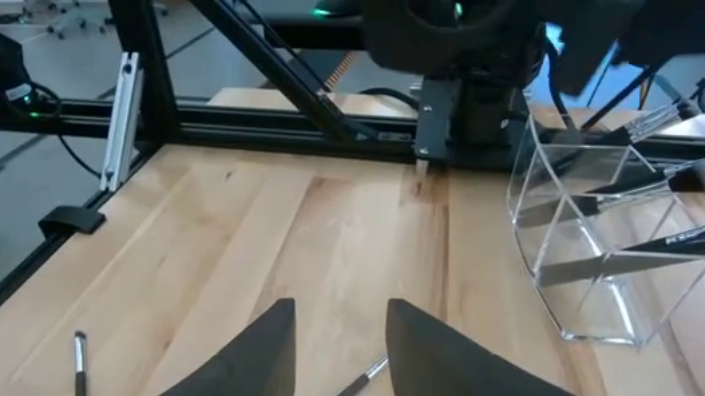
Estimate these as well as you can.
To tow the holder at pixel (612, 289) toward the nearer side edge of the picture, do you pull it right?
yes
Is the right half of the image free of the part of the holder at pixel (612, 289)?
no
